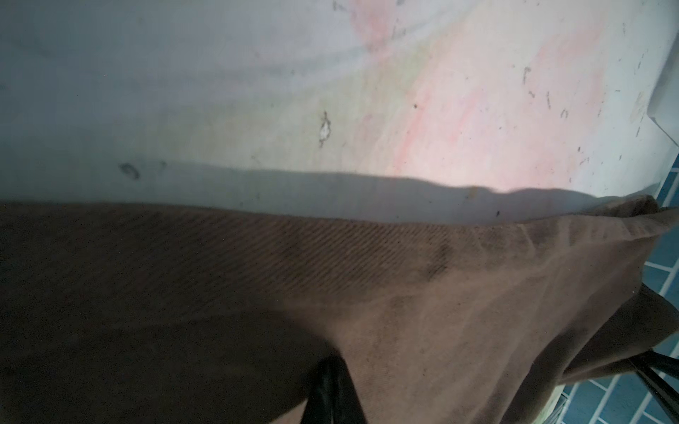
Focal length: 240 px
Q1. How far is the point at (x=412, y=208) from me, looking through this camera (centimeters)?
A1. 9.8

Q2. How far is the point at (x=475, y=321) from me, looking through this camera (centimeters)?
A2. 12.9

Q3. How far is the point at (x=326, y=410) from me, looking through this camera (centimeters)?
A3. 6.7

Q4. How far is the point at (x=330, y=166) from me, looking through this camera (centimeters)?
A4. 7.4

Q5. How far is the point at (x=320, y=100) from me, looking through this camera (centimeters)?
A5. 6.7

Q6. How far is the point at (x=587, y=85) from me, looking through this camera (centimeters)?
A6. 14.8

